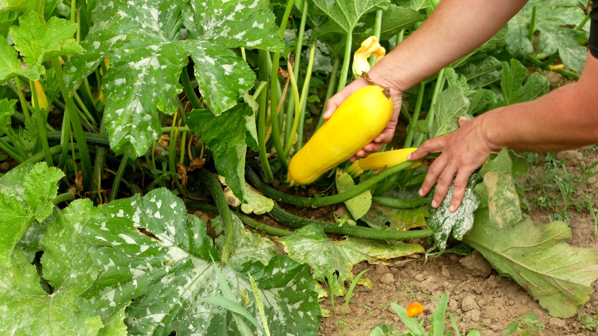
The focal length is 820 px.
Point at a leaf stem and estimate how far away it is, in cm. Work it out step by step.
Pixel: (74, 124)
Endpoints: (55, 57), (88, 189)
Size in pixels = √((88 − 55)² + (189 − 57)²) = 136 px
Real size ≈ 21.9 cm
Distance from the camera = focal length × real size ÷ size in pixels = 820 × 21.9 ÷ 136 = 132.0 cm
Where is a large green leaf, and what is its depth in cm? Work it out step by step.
Pixel: (339, 253)
Endpoints: (285, 251), (422, 252)
Size in pixels = √((422 − 285)² + (252 − 251)²) = 137 px
Real size ≈ 23.6 cm
Distance from the camera = focal length × real size ÷ size in pixels = 820 × 23.6 ÷ 137 = 141.3 cm
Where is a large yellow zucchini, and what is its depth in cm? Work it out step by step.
Pixel: (342, 134)
Endpoints: (289, 183), (387, 93)
Size in pixels = √((387 − 289)² + (183 − 93)²) = 133 px
Real size ≈ 23.2 cm
Distance from the camera = focal length × real size ÷ size in pixels = 820 × 23.2 ÷ 133 = 143.0 cm
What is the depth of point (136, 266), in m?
1.226
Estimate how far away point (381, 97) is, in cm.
141.2
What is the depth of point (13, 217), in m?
1.206
